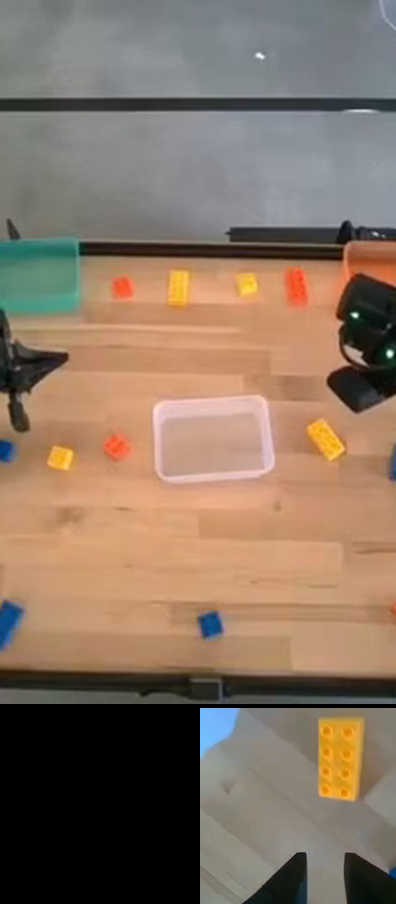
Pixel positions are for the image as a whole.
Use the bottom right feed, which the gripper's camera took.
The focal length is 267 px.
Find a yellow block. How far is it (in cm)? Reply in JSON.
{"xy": [342, 758], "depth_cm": 21.0}
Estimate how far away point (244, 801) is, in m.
0.30
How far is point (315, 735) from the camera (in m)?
0.23
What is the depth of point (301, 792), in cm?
26.5
